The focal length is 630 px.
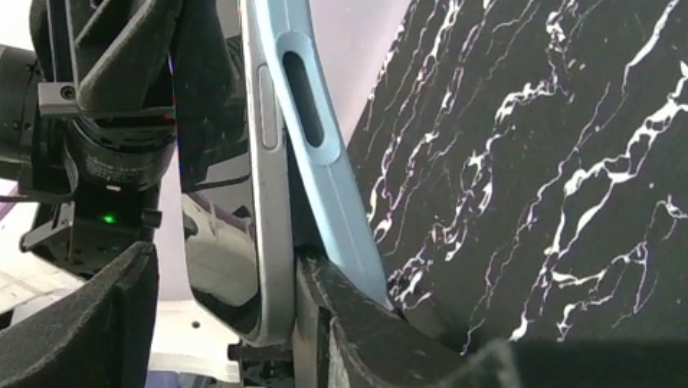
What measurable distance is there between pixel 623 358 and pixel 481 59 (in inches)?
22.26

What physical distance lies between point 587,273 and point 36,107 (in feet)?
1.115

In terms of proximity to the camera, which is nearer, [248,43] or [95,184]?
[248,43]

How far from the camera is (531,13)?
20.79 inches

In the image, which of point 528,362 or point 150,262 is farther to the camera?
point 150,262

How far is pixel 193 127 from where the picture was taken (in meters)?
0.164

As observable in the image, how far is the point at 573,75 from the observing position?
1.544 feet

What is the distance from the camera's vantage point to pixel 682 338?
35.4 centimetres

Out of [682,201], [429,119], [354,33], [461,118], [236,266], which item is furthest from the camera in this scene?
[354,33]

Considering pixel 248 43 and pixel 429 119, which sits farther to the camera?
pixel 429 119

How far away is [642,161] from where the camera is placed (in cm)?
40.3

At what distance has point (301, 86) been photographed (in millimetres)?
121

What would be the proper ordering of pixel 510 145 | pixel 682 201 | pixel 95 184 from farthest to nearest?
pixel 510 145 → pixel 682 201 → pixel 95 184

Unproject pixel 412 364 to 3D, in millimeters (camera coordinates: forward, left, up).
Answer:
(77, -8, -20)

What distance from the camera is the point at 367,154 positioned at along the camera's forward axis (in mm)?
731

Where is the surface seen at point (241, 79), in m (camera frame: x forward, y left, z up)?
(0.133, 0.023, 0.025)

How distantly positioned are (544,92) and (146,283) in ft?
1.397

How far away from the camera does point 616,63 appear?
43.8 centimetres

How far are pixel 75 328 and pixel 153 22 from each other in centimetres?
10.5

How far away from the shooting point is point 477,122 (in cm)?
56.0

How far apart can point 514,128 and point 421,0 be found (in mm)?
252

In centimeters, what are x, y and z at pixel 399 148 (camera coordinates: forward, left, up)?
(66.6, -5.5, 4.8)
